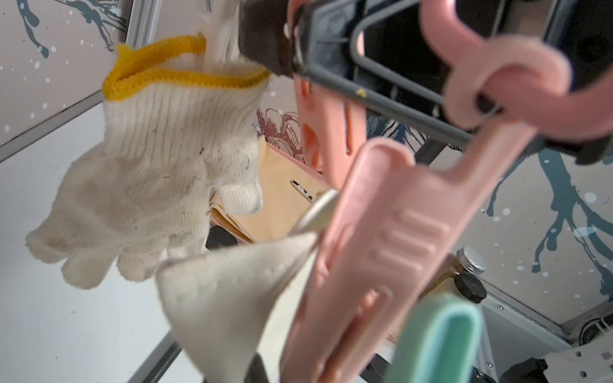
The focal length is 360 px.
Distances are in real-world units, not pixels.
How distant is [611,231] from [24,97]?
983mm

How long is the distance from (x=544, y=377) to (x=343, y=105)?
524mm

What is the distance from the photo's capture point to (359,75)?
3.62 inches

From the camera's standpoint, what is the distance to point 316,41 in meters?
0.082

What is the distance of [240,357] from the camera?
7.1 centimetres

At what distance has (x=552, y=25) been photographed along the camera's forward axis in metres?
0.108

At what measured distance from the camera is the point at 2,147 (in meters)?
0.465

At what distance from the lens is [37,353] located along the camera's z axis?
0.335 meters

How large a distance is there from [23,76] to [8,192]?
0.182m

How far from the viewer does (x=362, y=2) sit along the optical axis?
84mm

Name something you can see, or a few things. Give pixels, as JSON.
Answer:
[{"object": "pink peg", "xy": [386, 240]}, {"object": "knit glove", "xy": [156, 178]}]

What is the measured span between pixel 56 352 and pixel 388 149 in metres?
0.411

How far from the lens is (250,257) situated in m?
0.072

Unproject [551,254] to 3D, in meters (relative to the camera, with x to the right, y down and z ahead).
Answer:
(0.426, 0.101, 0.777)

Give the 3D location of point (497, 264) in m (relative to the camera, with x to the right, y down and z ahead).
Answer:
(0.355, 0.129, 0.815)
